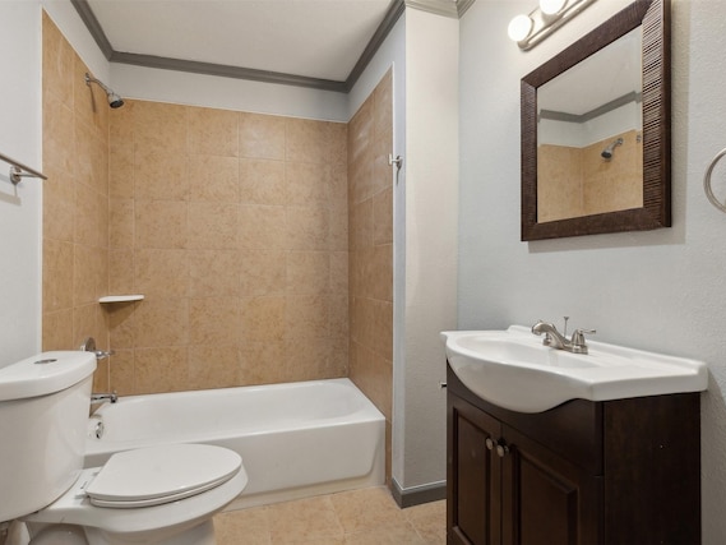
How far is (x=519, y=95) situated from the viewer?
155cm

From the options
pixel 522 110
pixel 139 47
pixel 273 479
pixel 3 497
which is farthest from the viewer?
pixel 139 47

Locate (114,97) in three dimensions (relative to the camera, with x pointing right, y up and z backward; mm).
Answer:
(-1343, 943, -2039)

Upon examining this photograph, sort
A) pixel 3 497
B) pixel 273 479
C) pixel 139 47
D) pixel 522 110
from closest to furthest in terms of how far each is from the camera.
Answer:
pixel 3 497 < pixel 522 110 < pixel 273 479 < pixel 139 47

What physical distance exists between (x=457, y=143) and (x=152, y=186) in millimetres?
1850

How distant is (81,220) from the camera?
1.91 meters

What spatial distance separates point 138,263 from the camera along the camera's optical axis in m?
2.36

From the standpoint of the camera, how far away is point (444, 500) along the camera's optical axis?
1.93 meters

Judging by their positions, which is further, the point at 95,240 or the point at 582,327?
the point at 95,240

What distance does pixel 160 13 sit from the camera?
6.38 ft

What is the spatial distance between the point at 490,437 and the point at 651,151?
91cm

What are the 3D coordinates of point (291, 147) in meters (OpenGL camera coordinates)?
(-0.49, 0.86, -2.64)

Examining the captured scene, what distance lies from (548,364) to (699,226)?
530 millimetres

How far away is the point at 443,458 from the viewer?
195 cm

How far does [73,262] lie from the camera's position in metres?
1.81

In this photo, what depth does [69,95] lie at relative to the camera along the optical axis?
5.85 feet

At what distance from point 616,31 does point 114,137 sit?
255 centimetres

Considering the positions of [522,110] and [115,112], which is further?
[115,112]

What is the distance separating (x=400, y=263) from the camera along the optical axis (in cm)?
192

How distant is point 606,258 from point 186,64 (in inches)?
101

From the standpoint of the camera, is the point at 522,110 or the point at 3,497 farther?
the point at 522,110

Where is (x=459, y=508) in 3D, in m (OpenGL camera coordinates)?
(0.33, -0.81, -1.32)

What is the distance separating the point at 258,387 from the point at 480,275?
5.37ft
